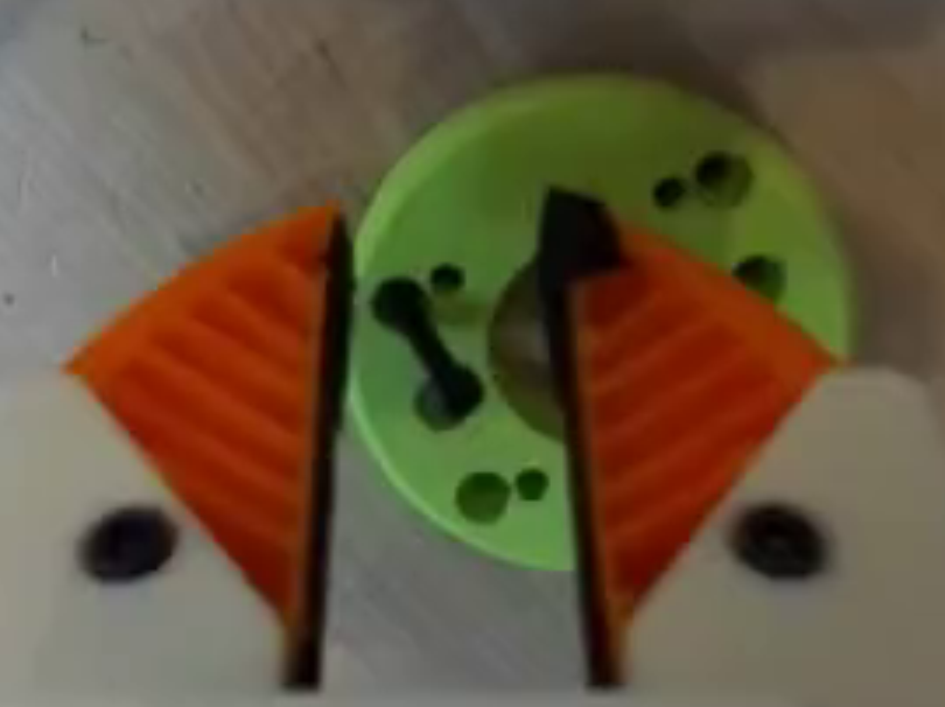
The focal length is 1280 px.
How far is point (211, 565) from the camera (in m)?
0.139
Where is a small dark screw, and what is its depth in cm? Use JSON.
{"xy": [418, 330], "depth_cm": 22.0}
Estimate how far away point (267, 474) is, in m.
0.159
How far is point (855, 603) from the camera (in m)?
0.132
